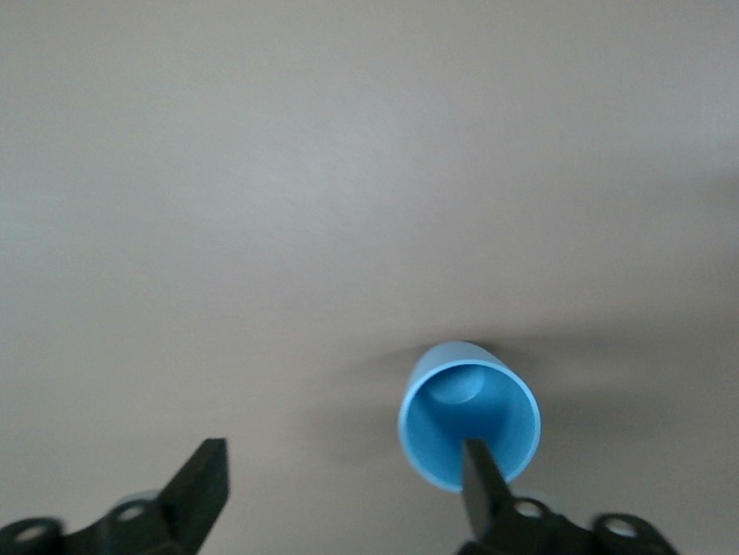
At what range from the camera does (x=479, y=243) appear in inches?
13.27

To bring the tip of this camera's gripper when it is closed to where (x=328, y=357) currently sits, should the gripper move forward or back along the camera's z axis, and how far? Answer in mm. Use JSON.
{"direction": "forward", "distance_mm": 191}

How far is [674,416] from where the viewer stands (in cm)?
34.0

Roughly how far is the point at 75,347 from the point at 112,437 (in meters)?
0.082

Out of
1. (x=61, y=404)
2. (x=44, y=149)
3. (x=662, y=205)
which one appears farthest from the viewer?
(x=61, y=404)

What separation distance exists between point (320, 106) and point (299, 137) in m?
0.027

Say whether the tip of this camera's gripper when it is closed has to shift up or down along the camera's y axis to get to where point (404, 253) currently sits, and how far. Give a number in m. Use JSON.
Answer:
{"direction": "up", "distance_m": 0.084}

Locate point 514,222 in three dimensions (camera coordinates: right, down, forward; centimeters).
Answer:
(10.5, -4.5, 33.4)

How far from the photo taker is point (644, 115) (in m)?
0.319

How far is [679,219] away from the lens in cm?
32.5

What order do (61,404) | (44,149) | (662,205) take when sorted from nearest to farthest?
(662,205) < (44,149) < (61,404)

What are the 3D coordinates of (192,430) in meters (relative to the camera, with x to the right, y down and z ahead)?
(-0.151, 0.123, 0.370)

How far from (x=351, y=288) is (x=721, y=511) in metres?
0.335

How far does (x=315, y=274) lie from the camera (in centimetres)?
34.9

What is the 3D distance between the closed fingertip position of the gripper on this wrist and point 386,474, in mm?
220

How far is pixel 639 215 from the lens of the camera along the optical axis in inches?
12.86

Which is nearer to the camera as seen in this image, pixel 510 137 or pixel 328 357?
pixel 510 137

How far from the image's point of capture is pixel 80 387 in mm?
374

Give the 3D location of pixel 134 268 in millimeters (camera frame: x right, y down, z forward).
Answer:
(-192, -11, 359)

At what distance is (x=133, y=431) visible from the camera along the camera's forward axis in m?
0.375

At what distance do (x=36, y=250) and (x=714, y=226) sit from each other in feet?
1.726

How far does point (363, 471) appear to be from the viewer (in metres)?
0.363

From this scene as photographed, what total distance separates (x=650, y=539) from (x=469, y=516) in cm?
5.6

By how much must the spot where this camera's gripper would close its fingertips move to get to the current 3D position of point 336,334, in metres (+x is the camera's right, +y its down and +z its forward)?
(-0.018, -0.021, 0.188)

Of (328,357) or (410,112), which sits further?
(328,357)

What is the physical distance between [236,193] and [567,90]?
0.257 m

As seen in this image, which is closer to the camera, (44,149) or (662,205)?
(662,205)
